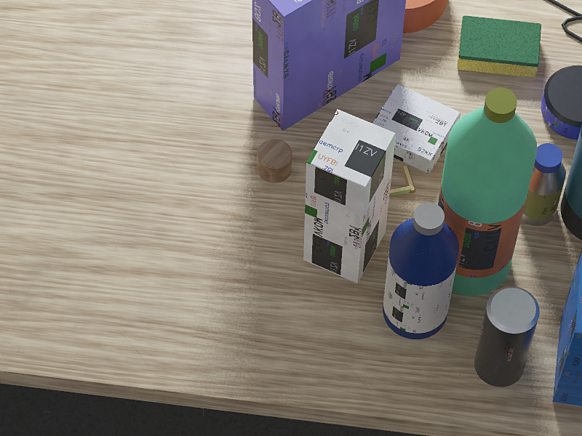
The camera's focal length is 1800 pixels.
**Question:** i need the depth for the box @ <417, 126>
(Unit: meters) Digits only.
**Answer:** 2.0

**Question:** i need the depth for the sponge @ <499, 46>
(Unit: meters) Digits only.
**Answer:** 2.1

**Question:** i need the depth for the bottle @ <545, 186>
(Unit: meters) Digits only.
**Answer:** 1.9

